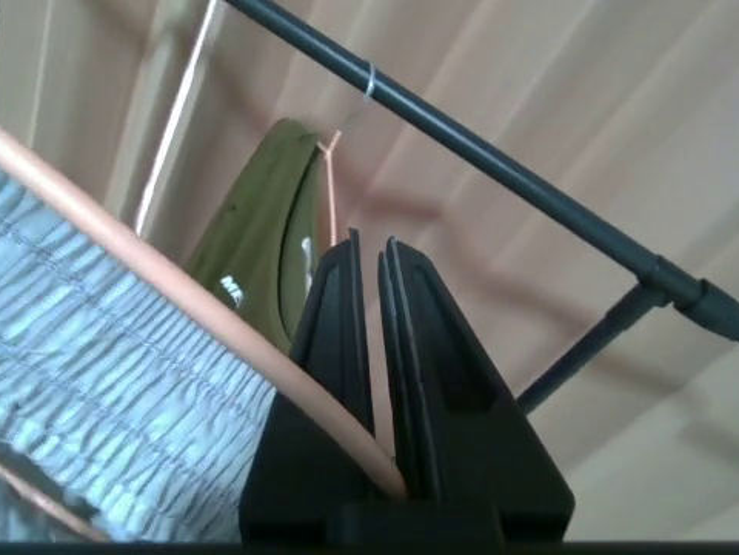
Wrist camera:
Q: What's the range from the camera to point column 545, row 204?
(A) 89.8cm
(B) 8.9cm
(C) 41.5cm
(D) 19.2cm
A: (C) 41.5cm
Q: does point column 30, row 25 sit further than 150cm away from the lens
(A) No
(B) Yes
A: (A) No
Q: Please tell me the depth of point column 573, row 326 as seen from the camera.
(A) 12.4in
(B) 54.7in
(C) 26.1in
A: (C) 26.1in
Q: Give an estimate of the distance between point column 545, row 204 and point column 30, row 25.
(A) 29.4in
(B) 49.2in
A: (A) 29.4in
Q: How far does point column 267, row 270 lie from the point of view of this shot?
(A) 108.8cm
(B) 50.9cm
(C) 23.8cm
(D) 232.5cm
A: (B) 50.9cm
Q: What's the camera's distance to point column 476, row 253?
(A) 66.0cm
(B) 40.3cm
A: (A) 66.0cm
